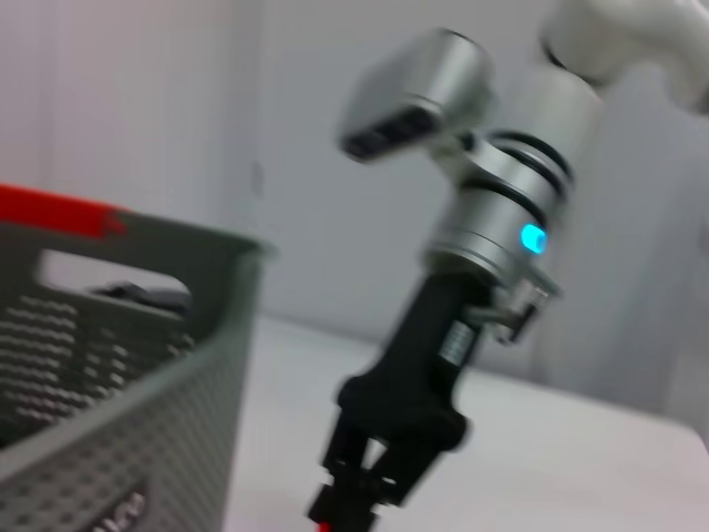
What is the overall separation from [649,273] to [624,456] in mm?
289

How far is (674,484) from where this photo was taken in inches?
25.01

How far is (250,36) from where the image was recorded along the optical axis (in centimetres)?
84.3

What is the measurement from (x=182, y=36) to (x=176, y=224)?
13.60 inches

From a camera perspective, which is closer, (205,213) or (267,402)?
(267,402)

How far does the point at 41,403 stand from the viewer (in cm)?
48.2

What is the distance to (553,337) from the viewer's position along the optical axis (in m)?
0.894

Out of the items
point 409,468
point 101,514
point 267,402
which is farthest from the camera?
point 267,402

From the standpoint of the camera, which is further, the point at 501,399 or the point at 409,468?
the point at 501,399

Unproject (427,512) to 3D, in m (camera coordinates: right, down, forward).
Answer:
(0.060, 0.184, 0.516)

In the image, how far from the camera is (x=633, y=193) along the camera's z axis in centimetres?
85.7

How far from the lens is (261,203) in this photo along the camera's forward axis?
36.22 inches

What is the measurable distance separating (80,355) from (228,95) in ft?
1.445

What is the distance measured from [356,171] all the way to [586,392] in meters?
0.429

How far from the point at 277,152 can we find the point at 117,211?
0.468m

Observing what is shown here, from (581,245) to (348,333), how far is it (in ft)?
1.066

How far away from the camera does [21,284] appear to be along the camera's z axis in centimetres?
47.2

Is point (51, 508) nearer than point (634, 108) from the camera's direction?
Yes

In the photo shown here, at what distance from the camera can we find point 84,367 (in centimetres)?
47.4

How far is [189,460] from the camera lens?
13.12 inches

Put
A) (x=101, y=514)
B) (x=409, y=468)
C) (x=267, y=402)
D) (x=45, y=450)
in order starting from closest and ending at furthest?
(x=45, y=450), (x=101, y=514), (x=409, y=468), (x=267, y=402)

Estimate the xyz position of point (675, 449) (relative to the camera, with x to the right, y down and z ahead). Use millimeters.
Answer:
(346, 189, 720)

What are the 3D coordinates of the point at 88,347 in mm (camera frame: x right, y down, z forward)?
(-180, 53, 472)
